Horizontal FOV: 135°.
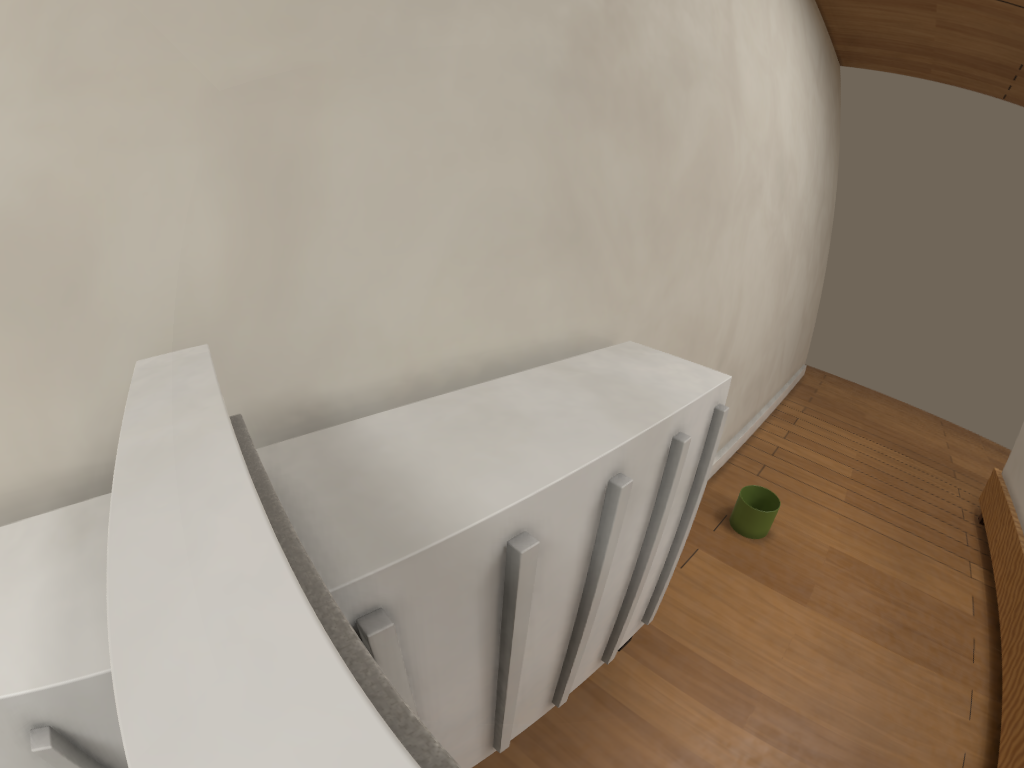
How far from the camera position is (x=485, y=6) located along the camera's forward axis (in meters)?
0.43

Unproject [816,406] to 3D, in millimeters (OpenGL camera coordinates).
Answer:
(2115, -156, -2495)

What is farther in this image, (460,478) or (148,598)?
(460,478)

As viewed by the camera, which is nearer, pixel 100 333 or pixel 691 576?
pixel 100 333

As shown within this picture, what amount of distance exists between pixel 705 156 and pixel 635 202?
35.8cm

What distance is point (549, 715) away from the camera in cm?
79.7

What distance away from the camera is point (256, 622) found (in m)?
0.10

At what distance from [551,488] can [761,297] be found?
1606mm

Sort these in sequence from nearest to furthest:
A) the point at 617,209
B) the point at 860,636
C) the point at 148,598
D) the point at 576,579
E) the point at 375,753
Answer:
the point at 375,753, the point at 148,598, the point at 576,579, the point at 617,209, the point at 860,636

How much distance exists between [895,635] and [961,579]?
614 mm

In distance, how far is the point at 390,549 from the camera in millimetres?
296

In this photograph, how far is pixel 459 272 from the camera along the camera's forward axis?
22.29 inches

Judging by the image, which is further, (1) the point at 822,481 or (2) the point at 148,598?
(1) the point at 822,481

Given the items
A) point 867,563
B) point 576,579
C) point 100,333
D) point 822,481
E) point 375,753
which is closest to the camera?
point 375,753

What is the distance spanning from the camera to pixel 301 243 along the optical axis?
0.41 metres

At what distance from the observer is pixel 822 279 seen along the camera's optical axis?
9.127 feet

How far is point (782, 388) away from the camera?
254.7 cm

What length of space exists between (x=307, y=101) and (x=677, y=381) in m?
0.62

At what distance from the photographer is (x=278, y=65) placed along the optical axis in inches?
12.32

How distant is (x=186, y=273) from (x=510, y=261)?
0.43 meters

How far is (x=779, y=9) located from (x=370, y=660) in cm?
221.2

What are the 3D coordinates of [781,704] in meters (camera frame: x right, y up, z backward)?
(0.694, -0.825, -0.745)

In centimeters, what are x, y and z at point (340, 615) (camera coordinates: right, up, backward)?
(-7.2, -9.7, -15.4)
